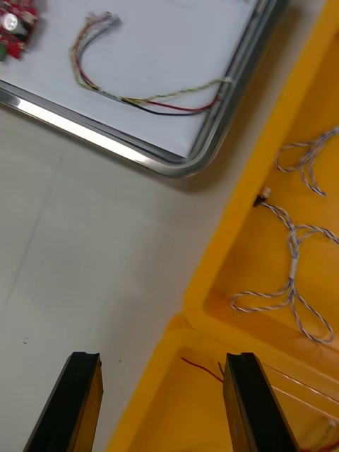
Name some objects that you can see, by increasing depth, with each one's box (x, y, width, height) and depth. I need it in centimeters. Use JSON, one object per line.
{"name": "white purple twisted cable", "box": [275, 126, 64, 70], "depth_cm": 25.8}
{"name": "metal tray", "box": [0, 0, 288, 177], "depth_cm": 26.5}
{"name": "white purple twisted cable", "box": [230, 201, 109, 143], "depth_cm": 26.5}
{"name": "thin red wire", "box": [146, 96, 72, 16], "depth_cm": 27.3}
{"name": "yellow plastic bin", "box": [184, 0, 155, 395], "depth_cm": 27.3}
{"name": "multicolored wire harness", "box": [70, 12, 162, 105], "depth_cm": 28.3}
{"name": "thin red wire", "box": [73, 19, 29, 67], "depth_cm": 28.7}
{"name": "yellow plastic bin", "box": [107, 316, 232, 136], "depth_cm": 28.9}

